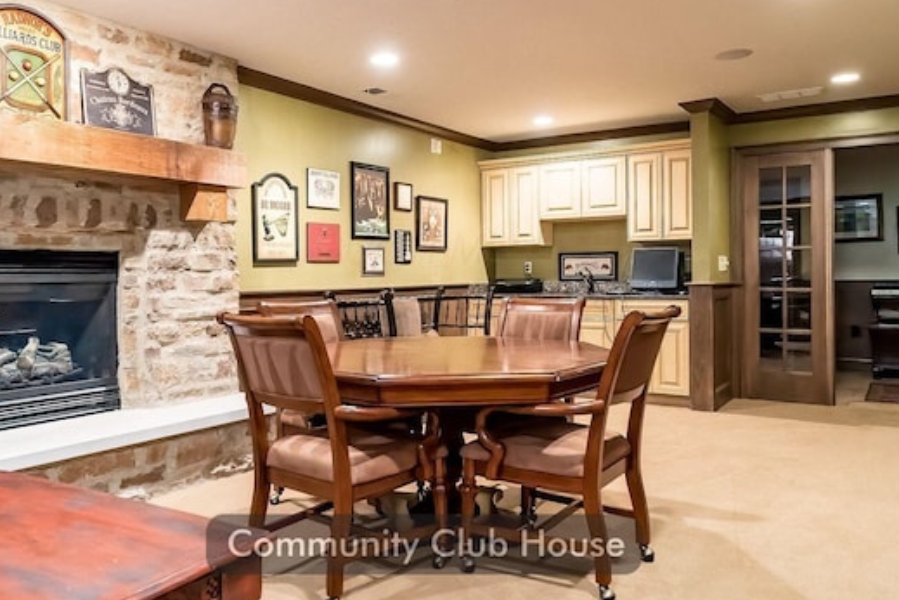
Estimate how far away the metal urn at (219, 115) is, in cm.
389.6
